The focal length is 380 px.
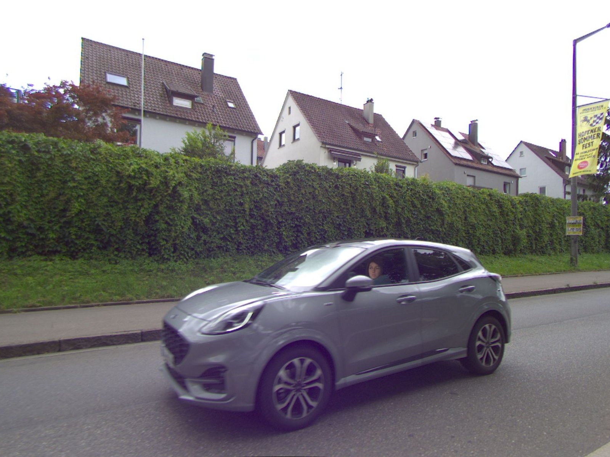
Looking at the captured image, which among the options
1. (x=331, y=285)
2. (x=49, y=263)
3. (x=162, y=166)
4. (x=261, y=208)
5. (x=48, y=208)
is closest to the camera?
(x=331, y=285)

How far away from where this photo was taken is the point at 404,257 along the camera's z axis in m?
4.19

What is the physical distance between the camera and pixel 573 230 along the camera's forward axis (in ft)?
62.0

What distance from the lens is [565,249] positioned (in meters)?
21.8

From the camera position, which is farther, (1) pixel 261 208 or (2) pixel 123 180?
(1) pixel 261 208

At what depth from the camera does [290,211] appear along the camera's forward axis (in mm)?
12486

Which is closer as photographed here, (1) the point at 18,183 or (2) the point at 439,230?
(1) the point at 18,183

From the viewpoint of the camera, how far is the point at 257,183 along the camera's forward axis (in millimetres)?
11937

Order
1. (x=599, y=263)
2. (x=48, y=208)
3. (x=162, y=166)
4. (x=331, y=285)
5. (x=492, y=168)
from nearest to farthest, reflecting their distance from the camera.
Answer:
(x=331, y=285) < (x=48, y=208) < (x=162, y=166) < (x=599, y=263) < (x=492, y=168)

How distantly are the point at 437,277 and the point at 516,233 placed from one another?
17223 millimetres

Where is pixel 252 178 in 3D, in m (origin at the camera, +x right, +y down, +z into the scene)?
(-1.68, -1.53, 11.90)

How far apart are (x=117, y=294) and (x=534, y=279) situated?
520 inches

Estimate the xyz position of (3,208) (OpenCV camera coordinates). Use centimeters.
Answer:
(-699, -46, 838)

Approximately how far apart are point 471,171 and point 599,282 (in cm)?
2398

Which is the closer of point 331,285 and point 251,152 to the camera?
point 331,285

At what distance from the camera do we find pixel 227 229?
11.2m

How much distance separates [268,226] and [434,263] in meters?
8.09

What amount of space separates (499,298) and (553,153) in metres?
58.4

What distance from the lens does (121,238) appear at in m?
9.57

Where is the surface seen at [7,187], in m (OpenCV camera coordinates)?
(-6.94, -0.93, 8.43)

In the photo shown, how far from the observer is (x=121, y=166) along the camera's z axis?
9528 millimetres

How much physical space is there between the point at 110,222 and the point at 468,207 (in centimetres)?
1498

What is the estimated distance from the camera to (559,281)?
42.8ft
